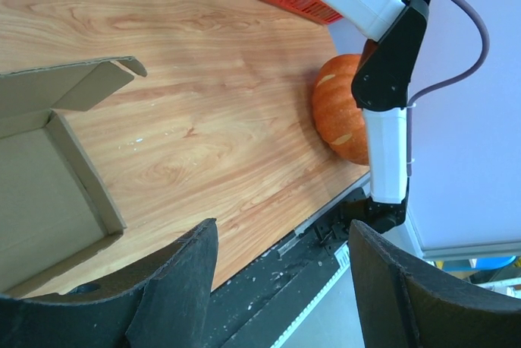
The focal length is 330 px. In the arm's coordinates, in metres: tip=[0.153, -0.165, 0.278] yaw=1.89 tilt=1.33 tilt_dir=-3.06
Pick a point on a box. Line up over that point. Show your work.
Box: pixel (39, 218)
Spot straight below the gripper: (96, 265)
Error right in the picture ≈ -0.058 m
Error up in the picture ≈ 0.039 m
Picture right, in the arm's axes = (cos(yaw), sin(yaw)) = (cos(1.89), sin(1.89)) = (-0.314, 0.949)
Picture up, in the arm's axes = (-sin(yaw), cos(yaw)) = (-0.949, -0.314)
Move = error right × picture right + error up × picture up = -0.058 × (-0.314, 0.949) + 0.039 × (-0.949, -0.314) = (-0.019, -0.067) m
Target = tip + move = (0.153, -0.165) + (-0.019, -0.067) = (0.134, -0.232) m
Distance to move = √((-0.019)² + (-0.067)²) = 0.070 m
Lined up already (within 0.02 m)? 0.070 ≥ 0.02, so no
